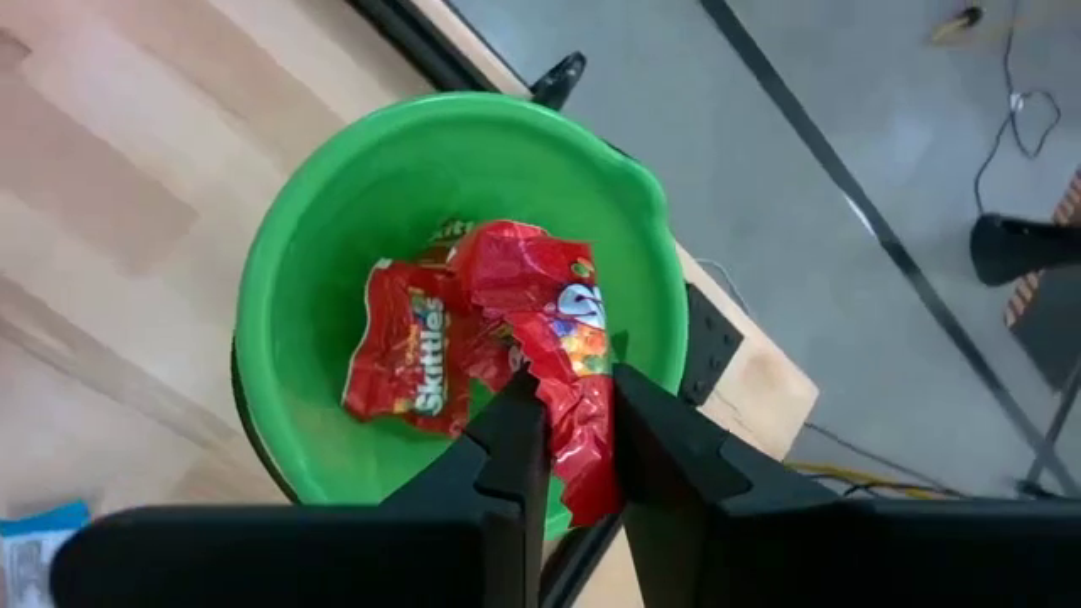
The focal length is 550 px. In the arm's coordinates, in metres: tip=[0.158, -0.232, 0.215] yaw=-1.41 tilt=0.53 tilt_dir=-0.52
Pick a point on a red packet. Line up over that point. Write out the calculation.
Red packet: pixel (407, 382)
Where the gripper would land: (439, 351)
Error right in the picture ≈ -0.014 m
Error up in the picture ≈ -0.014 m
Picture right, in the arm's axes = (cos(yaw), sin(yaw)) = (cos(-1.41), sin(-1.41)) = (0.160, -0.987)
Picture up, in the arm's axes = (-sin(yaw), cos(yaw)) = (0.987, 0.160)
Move = error right * picture right + error up * picture up = -0.014 * (0.160, -0.987) + (-0.014) * (0.987, 0.160) = (-0.016, 0.012) m
Target = tip + move = (0.158, -0.232) + (-0.016, 0.012) = (0.142, -0.220) m
Length of the move = sqrt((-0.016)^2 + 0.012^2) = 0.02000 m
Lined up before the move (within 0.02 m)? 0.02000 >= 0.02, so no
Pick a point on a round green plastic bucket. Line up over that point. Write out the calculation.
Round green plastic bucket: pixel (475, 157)
Where the gripper would land: (439, 351)
Error right in the picture ≈ 0.007 m
Error up in the picture ≈ 0.084 m
Picture right, in the arm's axes = (cos(yaw), sin(yaw)) = (cos(-1.41), sin(-1.41)) = (0.160, -0.987)
Picture up, in the arm's axes = (-sin(yaw), cos(yaw)) = (0.987, 0.160)
Move = error right * picture right + error up * picture up = 0.007 * (0.160, -0.987) + 0.084 * (0.987, 0.160) = (0.084, 0.007) m
Target = tip + move = (0.158, -0.232) + (0.084, 0.007) = (0.242, -0.225) m
Length of the move = sqrt(0.084^2 + 0.007^2) = 0.084 m
Lined up before the move (within 0.02 m)? 0.084 >= 0.02, so no
